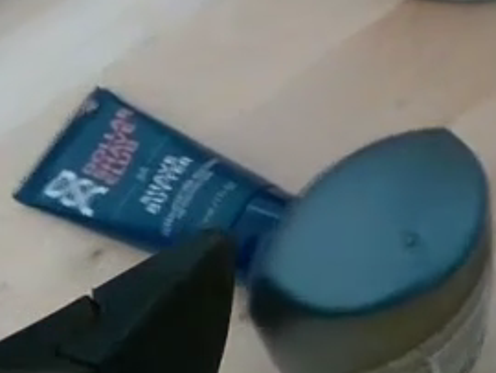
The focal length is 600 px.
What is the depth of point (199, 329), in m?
0.09
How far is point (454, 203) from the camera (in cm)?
10.3
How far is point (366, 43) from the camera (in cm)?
20.5
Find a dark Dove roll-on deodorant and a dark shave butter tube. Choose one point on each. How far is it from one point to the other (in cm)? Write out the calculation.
Dark Dove roll-on deodorant: at (368, 282), depth ~ 9.6 cm
Dark shave butter tube: at (127, 177), depth ~ 17.3 cm
Gap in the image plane ~ 6.7 cm
Depth gap = 17.3 - 9.6 = 7.7 cm
Straight-line distance = sqrt(gap in the image plane**2 + depth gap**2) = sqrt(6.7**2 + 7.7**2) = 10.2 cm
